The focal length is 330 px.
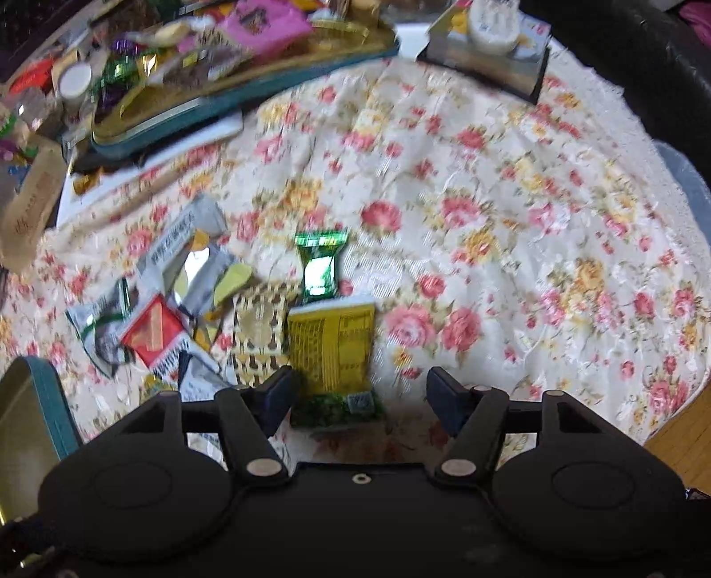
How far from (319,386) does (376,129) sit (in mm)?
188

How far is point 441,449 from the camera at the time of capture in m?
0.174

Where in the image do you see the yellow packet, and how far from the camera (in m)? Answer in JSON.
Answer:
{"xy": [331, 345], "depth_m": 0.170}

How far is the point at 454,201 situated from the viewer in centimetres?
22.0

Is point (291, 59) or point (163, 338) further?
point (291, 59)

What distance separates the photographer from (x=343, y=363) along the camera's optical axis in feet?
0.540

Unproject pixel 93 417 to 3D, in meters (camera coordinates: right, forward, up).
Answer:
(-0.219, 0.186, -0.101)

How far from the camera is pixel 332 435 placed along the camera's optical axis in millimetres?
180

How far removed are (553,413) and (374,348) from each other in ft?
0.423

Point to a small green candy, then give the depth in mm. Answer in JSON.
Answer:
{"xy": [321, 262], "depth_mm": 197}

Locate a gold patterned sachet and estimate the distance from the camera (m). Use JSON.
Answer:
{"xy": [260, 331], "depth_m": 0.182}

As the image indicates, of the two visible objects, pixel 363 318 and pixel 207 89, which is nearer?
pixel 363 318

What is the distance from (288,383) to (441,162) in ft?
0.625

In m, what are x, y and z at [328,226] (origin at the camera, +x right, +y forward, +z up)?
(-0.023, 0.214, 0.043)

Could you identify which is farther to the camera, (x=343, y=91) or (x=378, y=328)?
(x=343, y=91)

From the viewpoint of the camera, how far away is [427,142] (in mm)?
229

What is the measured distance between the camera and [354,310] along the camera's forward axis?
0.178m

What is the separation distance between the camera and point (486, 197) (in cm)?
21.8

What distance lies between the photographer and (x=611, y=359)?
181 mm

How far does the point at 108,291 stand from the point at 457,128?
297 millimetres
